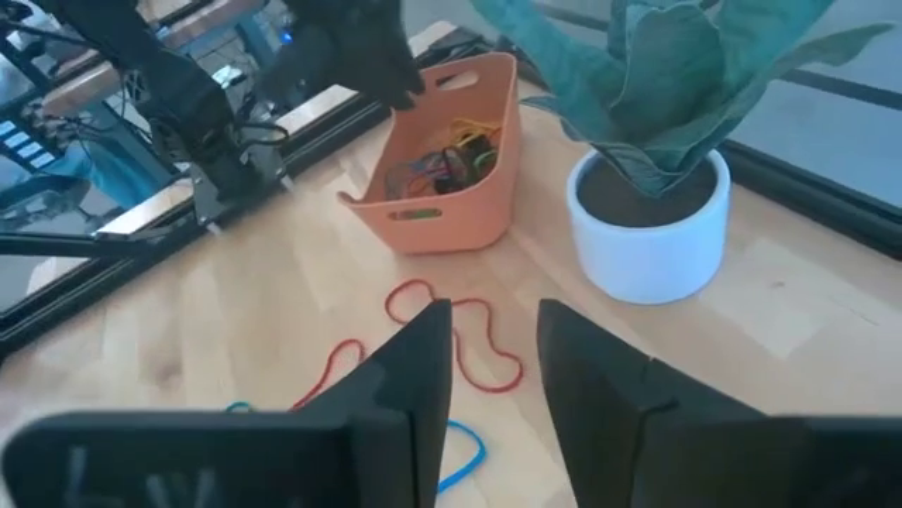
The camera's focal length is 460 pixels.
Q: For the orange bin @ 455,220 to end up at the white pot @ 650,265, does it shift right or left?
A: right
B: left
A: A: right
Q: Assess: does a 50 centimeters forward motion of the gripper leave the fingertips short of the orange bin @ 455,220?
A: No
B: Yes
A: A: No
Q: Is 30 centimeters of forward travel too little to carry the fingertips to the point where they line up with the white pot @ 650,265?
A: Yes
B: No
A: B: No
